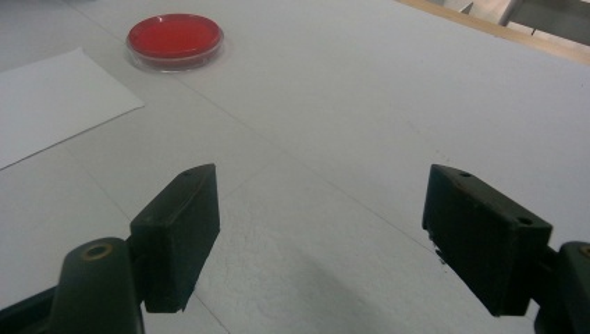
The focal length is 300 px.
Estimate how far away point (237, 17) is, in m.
0.320
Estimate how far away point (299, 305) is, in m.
0.132
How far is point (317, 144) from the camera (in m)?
0.201
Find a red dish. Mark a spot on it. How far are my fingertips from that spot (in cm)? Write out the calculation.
Where the fingertips would meet: pixel (318, 184), depth ≈ 11.2 cm
Red dish: pixel (174, 39), depth ≈ 25.4 cm
Forward = object depth - fingertip depth = 25.4 - 11.2 = 14.2 cm
Right of the fingertips ≈ -11.0 cm
Down from the fingertips ≈ -11.4 cm
Straight-line distance = √(forward² + right² + down²) = √(14.2² + (-11.0)² + (-11.4)²) = 21.3 cm
